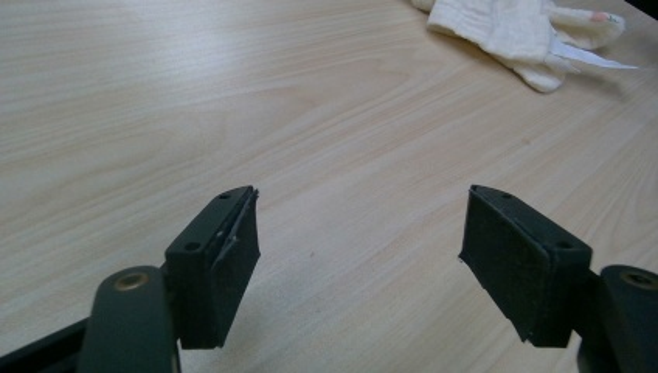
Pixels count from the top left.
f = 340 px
Operator: Point to the cloth, then give the depth in centimeters.
Robot: (514, 25), 27.8 centimeters
Operator: Depth to point (466, 55), please. (in centimeters)
Robot: 27.9 centimeters
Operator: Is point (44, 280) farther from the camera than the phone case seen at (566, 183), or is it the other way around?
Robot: no phone case visible
